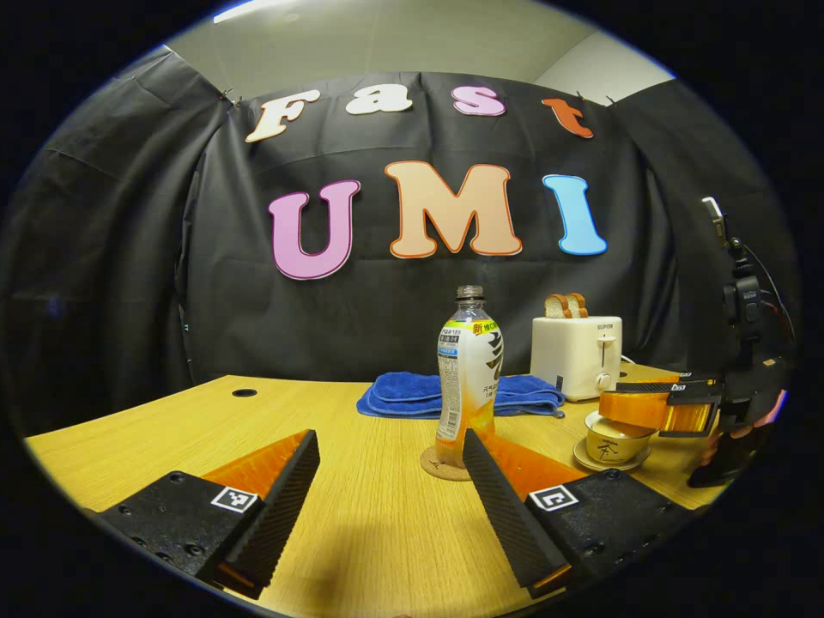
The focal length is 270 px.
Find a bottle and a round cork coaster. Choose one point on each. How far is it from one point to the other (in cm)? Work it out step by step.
Bottle: pixel (470, 337), depth ≈ 24.7 cm
Round cork coaster: pixel (444, 470), depth ≈ 24.6 cm
Difference across the image ≈ 16.5 cm
Depth difference = 24.7 − 24.6 = 0.1 cm
Distance = √(difference across the image² + depth difference²) = √(16.5² + 0.1²) = 16.5 cm
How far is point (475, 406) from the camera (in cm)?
24.6
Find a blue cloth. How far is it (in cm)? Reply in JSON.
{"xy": [402, 396], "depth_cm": 47.2}
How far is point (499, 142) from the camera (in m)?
0.697
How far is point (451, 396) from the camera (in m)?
0.258
